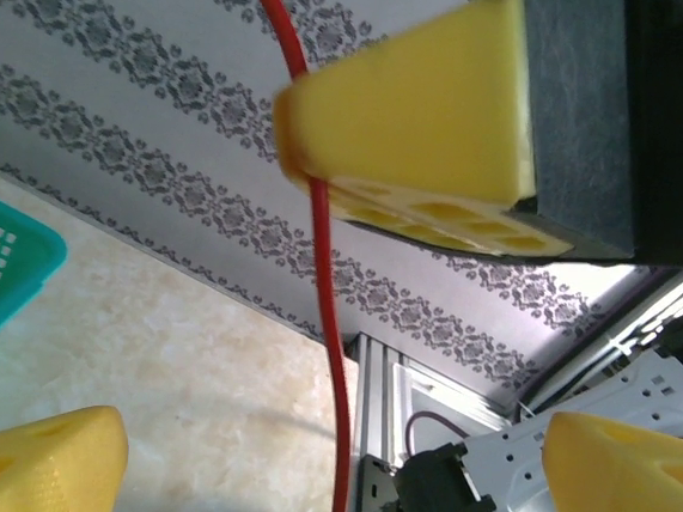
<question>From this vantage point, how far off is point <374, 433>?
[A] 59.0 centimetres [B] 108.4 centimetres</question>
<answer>A</answer>
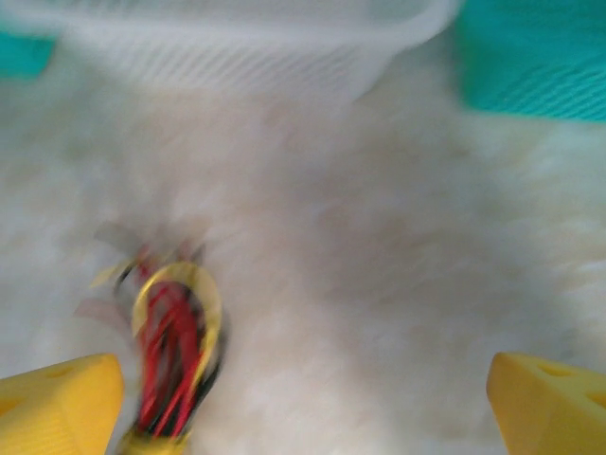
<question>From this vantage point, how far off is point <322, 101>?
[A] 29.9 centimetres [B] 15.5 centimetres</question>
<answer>A</answer>
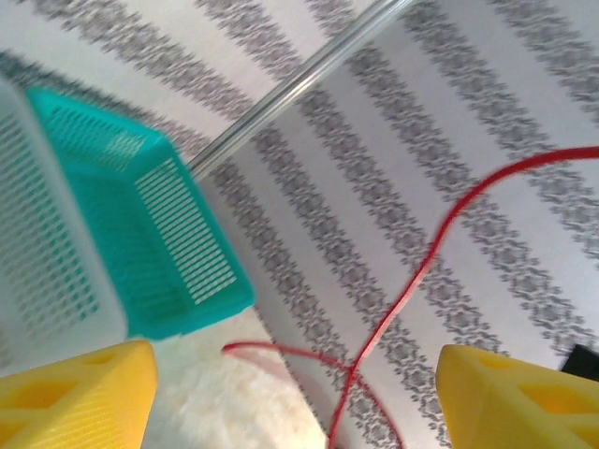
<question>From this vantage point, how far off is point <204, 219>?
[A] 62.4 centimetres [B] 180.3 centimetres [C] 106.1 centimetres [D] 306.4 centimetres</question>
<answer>A</answer>
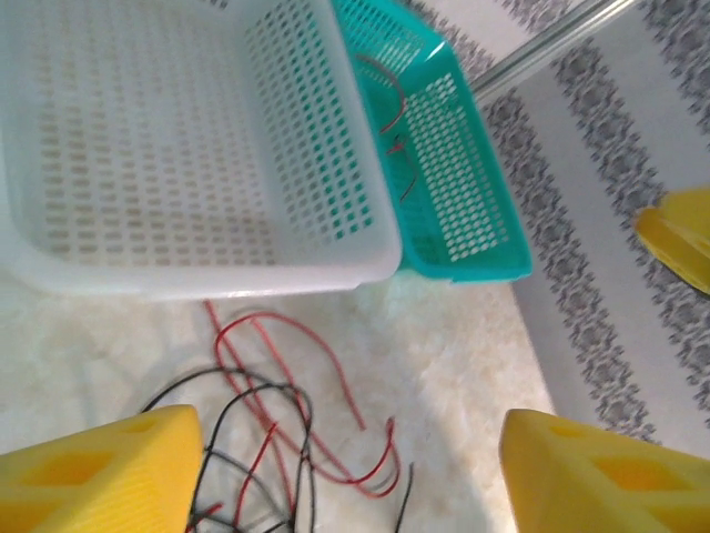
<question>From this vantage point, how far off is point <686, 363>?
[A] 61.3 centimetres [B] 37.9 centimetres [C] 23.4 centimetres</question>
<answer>A</answer>
